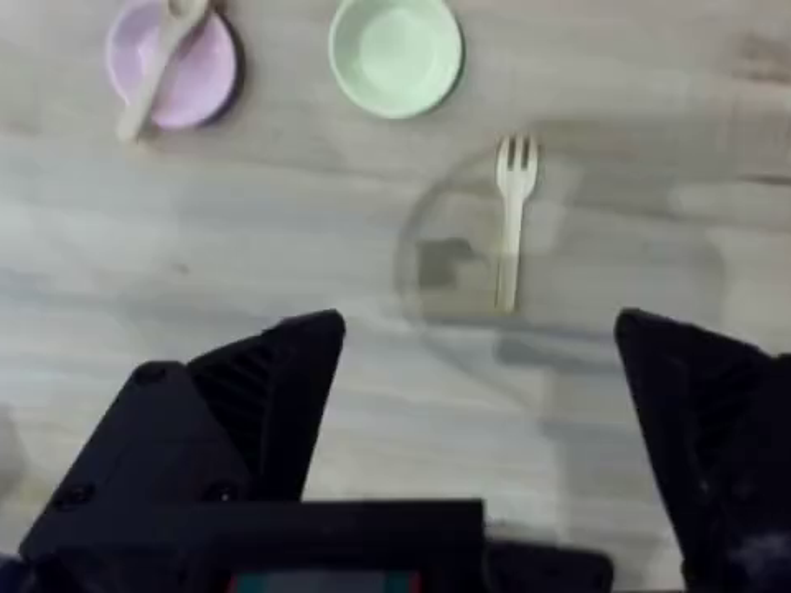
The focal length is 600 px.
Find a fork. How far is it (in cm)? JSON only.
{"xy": [521, 150], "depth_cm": 37.6}
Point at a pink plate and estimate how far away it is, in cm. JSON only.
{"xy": [201, 73], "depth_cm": 36.9}
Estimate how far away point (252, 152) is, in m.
0.384
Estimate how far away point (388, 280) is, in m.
0.398
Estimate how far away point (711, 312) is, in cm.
39.5
